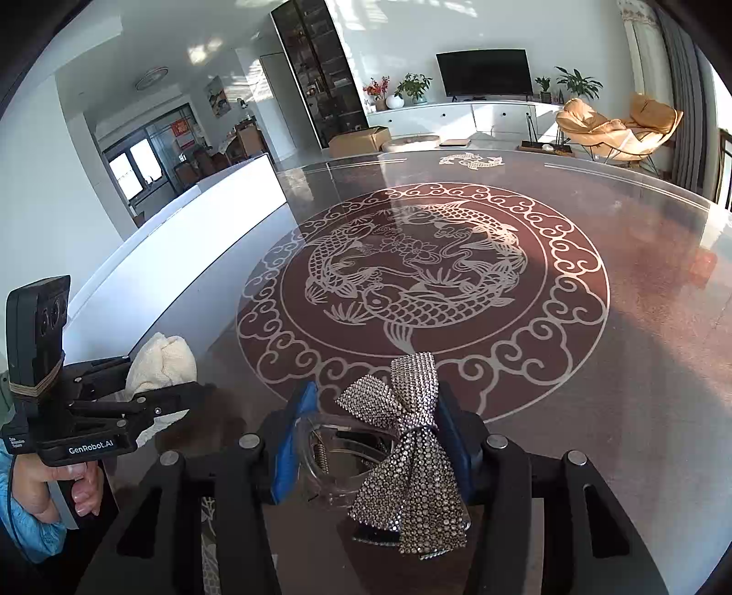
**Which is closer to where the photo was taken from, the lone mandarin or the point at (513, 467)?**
No lone mandarin in view.

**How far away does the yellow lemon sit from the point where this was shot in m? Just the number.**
Not in this picture.

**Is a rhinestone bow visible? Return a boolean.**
True

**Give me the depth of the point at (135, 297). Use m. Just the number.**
0.291

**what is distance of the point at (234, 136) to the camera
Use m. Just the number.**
3.174

